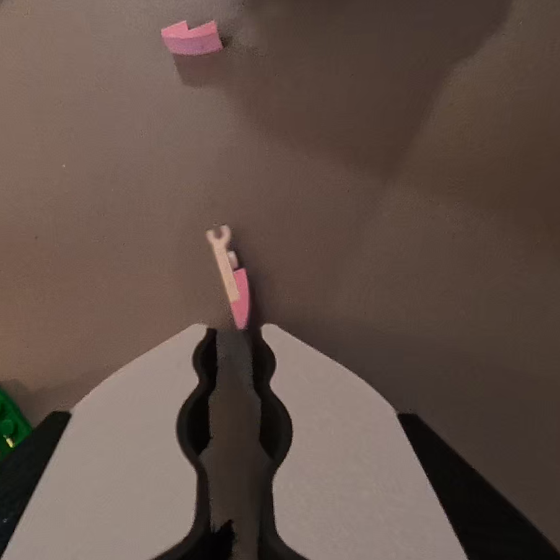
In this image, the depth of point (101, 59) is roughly 16.8 centimetres.
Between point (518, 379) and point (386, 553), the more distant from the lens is point (518, 379).
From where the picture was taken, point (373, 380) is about 14.1 centimetres away.
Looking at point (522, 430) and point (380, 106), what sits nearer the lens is point (522, 430).
